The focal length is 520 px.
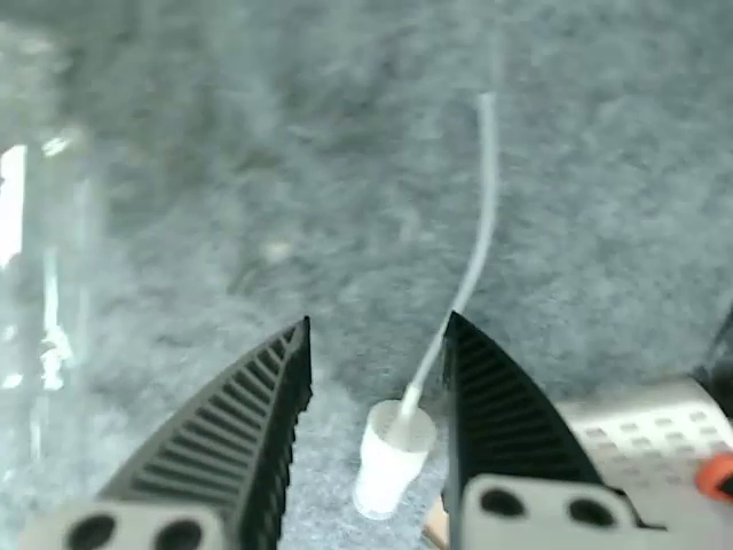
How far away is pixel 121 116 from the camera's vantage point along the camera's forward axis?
0.437 feet

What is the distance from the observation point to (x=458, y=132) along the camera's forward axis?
0.463 feet

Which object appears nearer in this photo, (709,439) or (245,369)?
(245,369)

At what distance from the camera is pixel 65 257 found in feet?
0.493

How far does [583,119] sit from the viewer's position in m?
0.142

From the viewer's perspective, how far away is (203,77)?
130 millimetres

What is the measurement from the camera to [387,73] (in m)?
0.132

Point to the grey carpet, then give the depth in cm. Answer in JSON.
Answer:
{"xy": [206, 172], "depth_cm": 14.1}

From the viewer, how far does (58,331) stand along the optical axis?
16.2 cm

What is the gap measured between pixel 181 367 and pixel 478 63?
13.0cm

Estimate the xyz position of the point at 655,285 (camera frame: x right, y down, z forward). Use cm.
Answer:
(9.4, 0.2, 16.8)

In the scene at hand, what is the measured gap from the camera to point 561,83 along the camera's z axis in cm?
13.7

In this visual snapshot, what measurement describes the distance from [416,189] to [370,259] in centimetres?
2.5

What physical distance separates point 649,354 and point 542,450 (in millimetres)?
117

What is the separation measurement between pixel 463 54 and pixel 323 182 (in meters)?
0.049

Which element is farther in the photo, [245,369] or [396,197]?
[396,197]

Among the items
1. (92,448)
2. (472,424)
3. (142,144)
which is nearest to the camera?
(472,424)

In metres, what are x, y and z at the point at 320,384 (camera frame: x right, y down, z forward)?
(-0.015, 0.037, 0.180)
